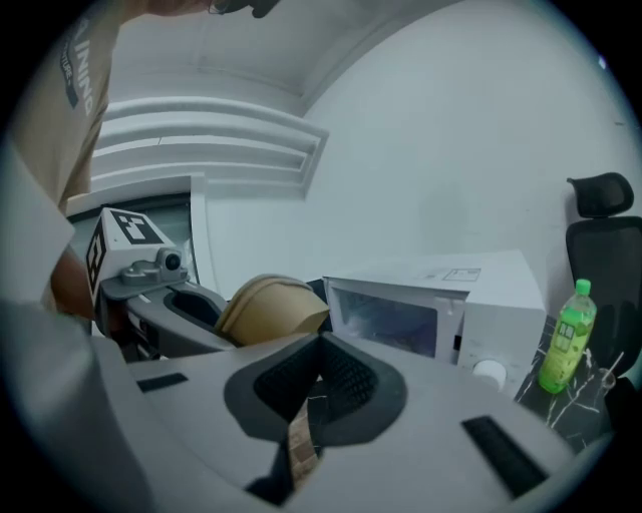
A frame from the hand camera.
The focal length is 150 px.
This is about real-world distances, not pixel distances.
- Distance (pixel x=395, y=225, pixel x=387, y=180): 0.27 m
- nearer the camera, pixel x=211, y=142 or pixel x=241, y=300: pixel x=241, y=300
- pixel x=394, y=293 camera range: 0.23 m
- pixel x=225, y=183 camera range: 1.07 m
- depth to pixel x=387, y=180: 0.80 m
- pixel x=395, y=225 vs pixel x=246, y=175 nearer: pixel x=395, y=225
